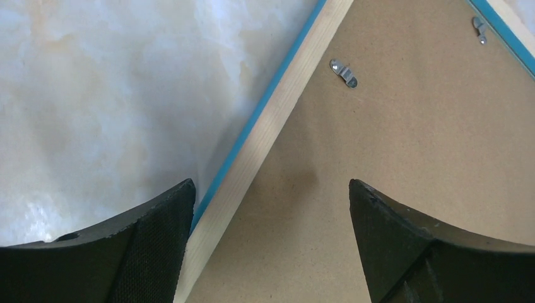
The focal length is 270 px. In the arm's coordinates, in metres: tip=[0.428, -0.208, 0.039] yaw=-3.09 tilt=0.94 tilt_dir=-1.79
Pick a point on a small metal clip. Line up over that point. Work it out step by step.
Small metal clip: pixel (340, 69)
Spot straight below the gripper: (263, 184)
Gap right in the picture: about 0.052 m
Gap up in the picture: about 0.074 m
Picture right, in the arm's axes = (cos(yaw), sin(yaw)) = (cos(-3.09), sin(-3.09)) = (-0.999, -0.052)
Picture up, in the arm's axes = (-sin(yaw), cos(yaw)) = (0.052, -0.999)
Move = gap right * picture right + gap up * picture up = 0.052 * (-0.999, -0.052) + 0.074 * (0.052, -0.999) = (-0.048, -0.077) m
Target = tip + move = (0.428, -0.208) + (-0.048, -0.077) = (0.380, -0.285) m
Length of the move = sqrt((-0.048)^2 + (-0.077)^2) = 0.091 m
Already lined up (within 0.02 m)? 0.091 >= 0.02, so no
